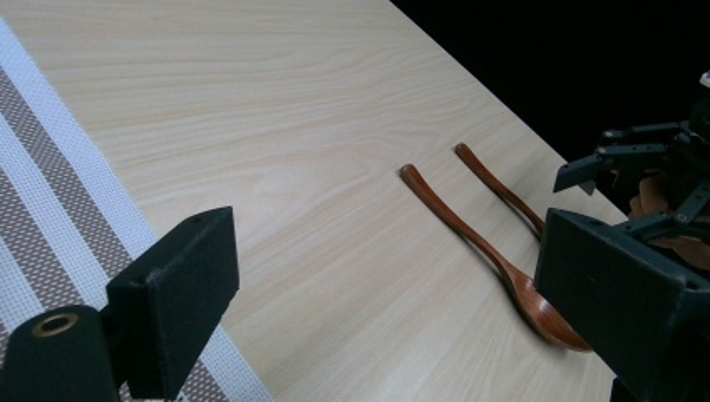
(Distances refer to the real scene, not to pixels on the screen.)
Operator: Next, the distance between pixel <392, 319> and pixel <404, 111>. Tell me briefly.
Robot: Around 0.228 m.
Operator: How far does the camera sit from pixel <663, 225>? Tell me briefly.
Robot: Its depth is about 0.253 m.
Operator: Camera-to-pixel <392, 319> range? Tell me briefly.
Robot: The camera is 0.206 m from pixel <392, 319>.
Operator: For this image, determine the depth of pixel <99, 69>. Tell me briefly.
Robot: Roughly 0.221 m from the viewpoint.
Operator: Say the depth of pixel <265, 235>. Tell me briefly.
Robot: Close to 0.202 m.
